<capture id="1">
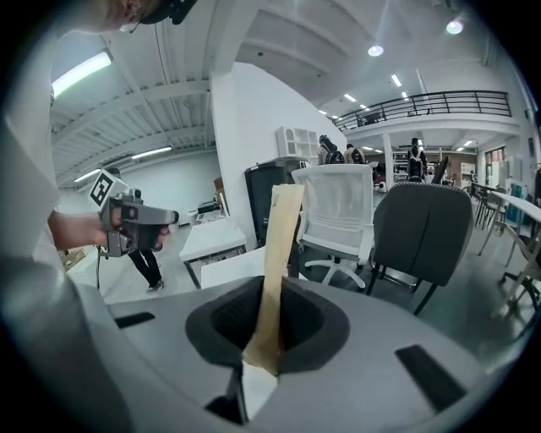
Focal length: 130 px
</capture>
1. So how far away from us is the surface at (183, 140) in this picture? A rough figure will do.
~3.0 m
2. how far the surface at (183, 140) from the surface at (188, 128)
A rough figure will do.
~0.7 m
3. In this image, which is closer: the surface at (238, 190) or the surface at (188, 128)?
the surface at (238, 190)
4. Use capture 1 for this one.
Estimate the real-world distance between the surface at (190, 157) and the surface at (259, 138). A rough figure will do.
~2.9 m
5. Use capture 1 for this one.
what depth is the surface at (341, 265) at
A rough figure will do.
~0.9 m
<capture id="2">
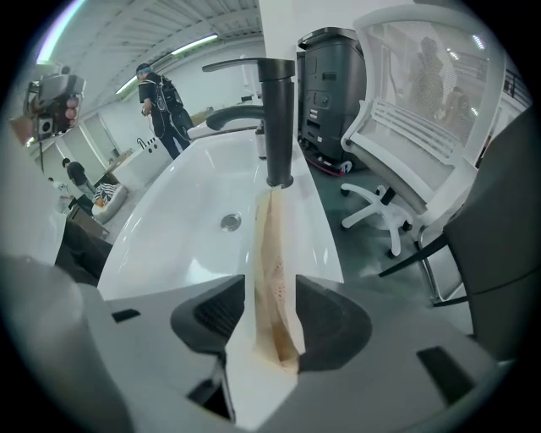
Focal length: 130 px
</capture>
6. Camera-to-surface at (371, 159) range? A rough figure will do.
~0.4 m
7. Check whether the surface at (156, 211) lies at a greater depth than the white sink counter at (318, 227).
yes
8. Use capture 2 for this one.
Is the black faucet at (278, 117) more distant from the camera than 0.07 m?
yes
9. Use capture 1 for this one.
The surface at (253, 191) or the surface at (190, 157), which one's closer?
the surface at (253, 191)
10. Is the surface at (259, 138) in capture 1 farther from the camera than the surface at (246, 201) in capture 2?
yes
